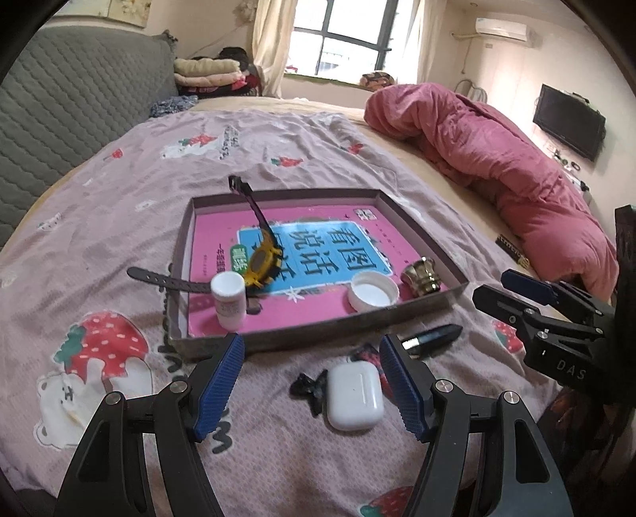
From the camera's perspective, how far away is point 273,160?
486 mm

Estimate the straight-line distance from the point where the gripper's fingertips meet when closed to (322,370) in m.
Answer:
0.080

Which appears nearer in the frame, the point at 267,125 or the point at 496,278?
the point at 496,278

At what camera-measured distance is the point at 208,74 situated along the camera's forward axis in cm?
119.5

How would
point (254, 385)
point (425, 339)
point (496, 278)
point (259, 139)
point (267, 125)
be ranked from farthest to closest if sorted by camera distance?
point (267, 125) > point (259, 139) > point (496, 278) > point (425, 339) > point (254, 385)

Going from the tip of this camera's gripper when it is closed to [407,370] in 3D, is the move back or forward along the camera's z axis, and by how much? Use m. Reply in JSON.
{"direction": "back", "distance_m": 0.045}

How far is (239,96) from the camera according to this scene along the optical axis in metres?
1.410

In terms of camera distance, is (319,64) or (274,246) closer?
(274,246)

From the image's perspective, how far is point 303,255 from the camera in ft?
0.924

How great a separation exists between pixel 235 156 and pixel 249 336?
0.447m

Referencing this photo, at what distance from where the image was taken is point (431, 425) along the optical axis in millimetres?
60

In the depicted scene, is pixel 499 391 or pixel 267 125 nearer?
pixel 499 391

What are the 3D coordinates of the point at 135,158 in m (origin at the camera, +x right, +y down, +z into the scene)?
(-0.431, -0.275, 0.428)

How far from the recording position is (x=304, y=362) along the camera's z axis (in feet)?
0.642

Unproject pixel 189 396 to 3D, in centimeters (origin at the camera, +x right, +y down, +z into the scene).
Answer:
(-4.3, 4.3, 6.9)

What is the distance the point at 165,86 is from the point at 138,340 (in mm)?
1626

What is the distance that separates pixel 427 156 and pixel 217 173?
786 mm

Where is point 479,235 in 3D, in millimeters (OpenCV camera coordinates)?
(341, -77, 417)

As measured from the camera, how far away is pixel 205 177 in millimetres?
401

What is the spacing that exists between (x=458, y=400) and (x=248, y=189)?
194mm

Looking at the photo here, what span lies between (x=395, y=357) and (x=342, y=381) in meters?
0.097

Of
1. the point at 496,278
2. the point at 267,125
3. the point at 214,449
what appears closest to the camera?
the point at 214,449

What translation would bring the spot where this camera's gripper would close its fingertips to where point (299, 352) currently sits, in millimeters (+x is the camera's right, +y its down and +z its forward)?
(-12, 32, 70)

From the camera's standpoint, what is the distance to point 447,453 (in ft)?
0.147

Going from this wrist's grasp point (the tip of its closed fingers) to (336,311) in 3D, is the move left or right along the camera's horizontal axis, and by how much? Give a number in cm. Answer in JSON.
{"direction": "right", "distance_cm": 2.2}

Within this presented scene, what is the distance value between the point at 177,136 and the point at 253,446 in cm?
75.3

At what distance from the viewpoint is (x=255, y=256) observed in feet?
0.775
